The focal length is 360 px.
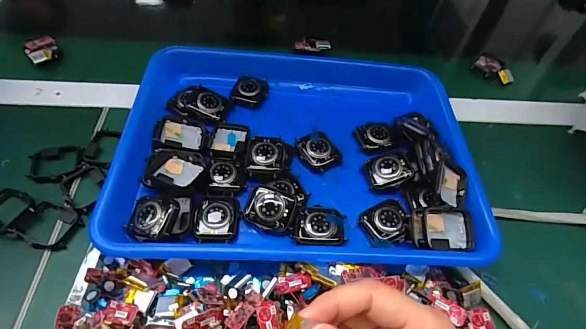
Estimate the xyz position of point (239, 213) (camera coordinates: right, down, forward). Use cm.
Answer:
(-4.7, 4.2, 30.9)

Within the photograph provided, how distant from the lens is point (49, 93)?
0.409 metres

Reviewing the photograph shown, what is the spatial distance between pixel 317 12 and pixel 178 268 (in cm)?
223.7

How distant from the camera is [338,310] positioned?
0.173 m

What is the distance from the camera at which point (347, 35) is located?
7.652 feet

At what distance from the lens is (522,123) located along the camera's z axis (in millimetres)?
436

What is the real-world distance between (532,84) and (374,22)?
1522mm

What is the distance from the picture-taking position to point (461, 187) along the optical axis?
330 millimetres

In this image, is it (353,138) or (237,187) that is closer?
(237,187)

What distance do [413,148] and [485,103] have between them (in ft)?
0.547

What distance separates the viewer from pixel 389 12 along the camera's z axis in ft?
7.276

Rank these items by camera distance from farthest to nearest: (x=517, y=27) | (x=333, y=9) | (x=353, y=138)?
(x=333, y=9), (x=517, y=27), (x=353, y=138)

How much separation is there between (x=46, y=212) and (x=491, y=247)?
38.1cm

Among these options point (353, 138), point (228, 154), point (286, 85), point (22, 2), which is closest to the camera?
point (228, 154)

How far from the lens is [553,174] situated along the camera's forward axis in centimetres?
38.7

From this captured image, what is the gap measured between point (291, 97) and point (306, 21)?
6.732 ft

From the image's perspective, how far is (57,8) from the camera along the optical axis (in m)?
1.360

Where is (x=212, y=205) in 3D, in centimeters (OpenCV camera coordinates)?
(-6.9, 3.5, 30.6)

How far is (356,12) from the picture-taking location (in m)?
2.235

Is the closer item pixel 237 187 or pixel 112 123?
pixel 237 187

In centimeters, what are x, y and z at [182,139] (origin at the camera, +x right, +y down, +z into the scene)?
(-10.6, -2.3, 34.0)

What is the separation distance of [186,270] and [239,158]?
0.355 ft
